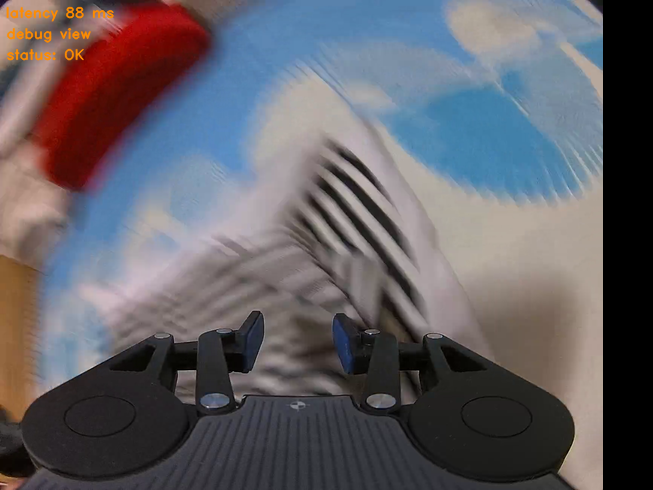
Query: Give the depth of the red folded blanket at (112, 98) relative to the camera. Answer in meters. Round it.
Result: 0.47 meters
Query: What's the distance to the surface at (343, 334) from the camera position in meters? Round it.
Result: 0.11 meters
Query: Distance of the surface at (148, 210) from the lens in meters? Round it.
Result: 0.41 meters
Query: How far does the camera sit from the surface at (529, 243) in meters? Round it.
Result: 0.15 meters
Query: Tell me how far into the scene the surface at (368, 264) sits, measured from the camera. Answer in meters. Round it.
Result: 0.21 meters
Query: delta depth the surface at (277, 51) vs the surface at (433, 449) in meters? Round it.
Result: 0.34 meters
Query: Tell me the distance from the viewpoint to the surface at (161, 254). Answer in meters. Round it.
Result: 0.35 meters
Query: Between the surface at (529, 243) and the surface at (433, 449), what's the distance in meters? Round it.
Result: 0.18 meters
